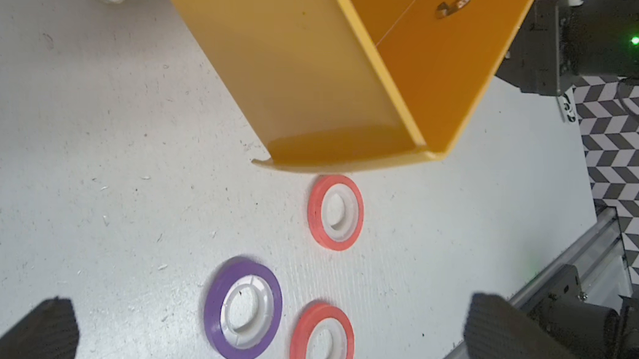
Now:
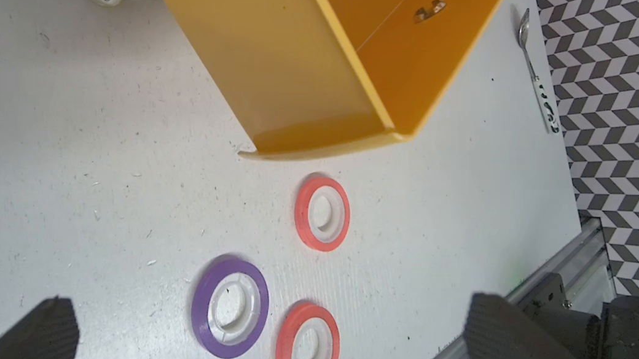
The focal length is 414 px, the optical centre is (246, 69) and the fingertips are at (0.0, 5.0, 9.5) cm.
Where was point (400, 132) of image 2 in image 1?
[432, 151]
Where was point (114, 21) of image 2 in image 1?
[119, 20]
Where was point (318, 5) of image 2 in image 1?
[341, 8]
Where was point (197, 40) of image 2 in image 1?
[206, 42]
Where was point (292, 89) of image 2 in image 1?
[312, 101]
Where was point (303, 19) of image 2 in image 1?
[326, 28]
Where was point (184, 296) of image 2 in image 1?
[196, 300]
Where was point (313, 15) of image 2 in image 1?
[335, 18]
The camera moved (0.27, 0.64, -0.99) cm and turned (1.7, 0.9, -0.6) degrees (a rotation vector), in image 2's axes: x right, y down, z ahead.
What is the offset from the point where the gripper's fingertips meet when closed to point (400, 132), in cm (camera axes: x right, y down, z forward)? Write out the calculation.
Match in image 1: (432, 151)
Lens distortion: small
With the camera's turn undone = (432, 151) rotated by (-1.7, -0.9, 0.6) degrees = (424, 165)
Shift in y = 165 - 132 = 33 px
Pixels from centre = 165 - 69 = 96 px
Depth = (focal length * move down - pixels from centre * move ahead) / shift = (414 * 0.64 - 96 * (-0.99)) / 33 = (264.96 - (-95.04)) / 33 = 360 / 33 = 10.9 cm
Right of the camera ~ 4.0 cm
Down from the camera ~ 1.5 cm
Offset = (right, down, depth) - fingertips = (4.0, 1.5, 10.9) - (0.0, 5.0, 9.5) = (4.0, -3.5, 1.4) cm
Between the fingers? no
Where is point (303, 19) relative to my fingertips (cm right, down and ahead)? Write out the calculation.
Match in image 1: (326, 28)
Lens distortion: small
With the camera's turn undone = (326, 28) rotated by (-1.7, -0.9, 0.6) degrees = (319, 41)
Shift in y = 41 - 19 = 22 px
Pixels from centre = 41 - 69 = -28 px
Depth = (focal length * move down - pixels from centre * move ahead) / shift = (414 * 0.64 - (-28) * (-0.99)) / 22 = (264.96 - 27.72) / 22 = 237.24 / 22 = 10.8 cm
Right of the camera = (x - centre x) * depth / focal length = (303 - 246) * 10.8 / 414 = 1.5 cm
Down from the camera = (y - centre y) * depth / focal length = (19 - 69) * 10.8 / 414 = -1.3 cm
Offset = (right, down, depth) - fingertips = (1.5, -1.3, 10.8) - (0.0, 5.0, 9.5) = (1.5, -6.3, 1.3) cm
Between the fingers? no
